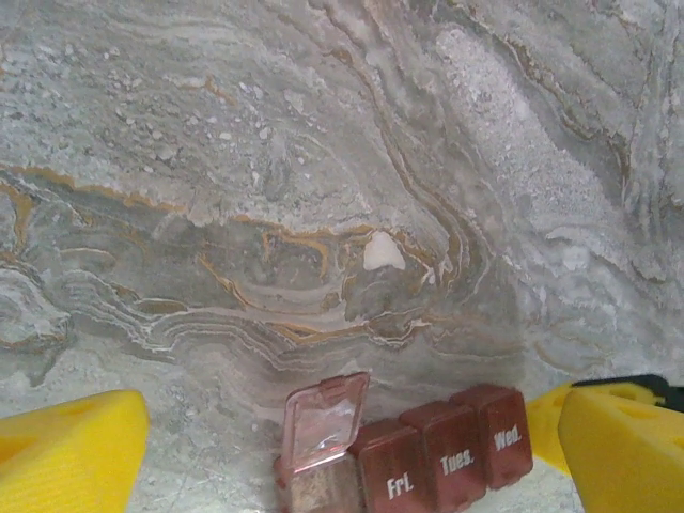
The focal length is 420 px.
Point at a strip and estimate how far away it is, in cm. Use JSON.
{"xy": [406, 470], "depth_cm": 16.0}
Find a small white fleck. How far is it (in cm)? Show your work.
Position in the image: (383, 252)
Endpoints: (384, 232), (384, 265)
Size in the image = 265 − 232 = 33 px
Real size ≈ 1.5 cm
Depth = focal length × real size ÷ size in the image = 420 × 1.5 ÷ 33 = 19.1 cm
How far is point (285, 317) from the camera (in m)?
0.168
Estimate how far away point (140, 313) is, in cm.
14.5
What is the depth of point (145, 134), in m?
0.151
